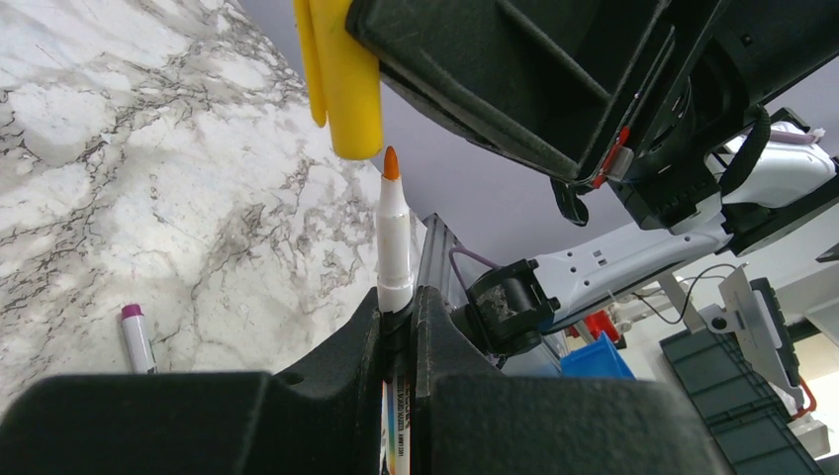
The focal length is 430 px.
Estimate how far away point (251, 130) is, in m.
0.45
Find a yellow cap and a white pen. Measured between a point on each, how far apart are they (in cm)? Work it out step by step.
Yellow cap: pixel (339, 64), depth ≈ 7.8 cm
White pen: pixel (394, 282), depth ≈ 11.1 cm
Offset in the image plane ≈ 4.3 cm
Depth offset = 11.1 - 7.8 = 3.3 cm
Straight-line distance = √(offset in the image plane² + depth offset²) = √(4.3² + 3.3²) = 5.4 cm
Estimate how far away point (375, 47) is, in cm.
7.4
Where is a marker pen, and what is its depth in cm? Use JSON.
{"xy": [138, 343], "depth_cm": 22.7}
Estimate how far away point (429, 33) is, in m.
0.08
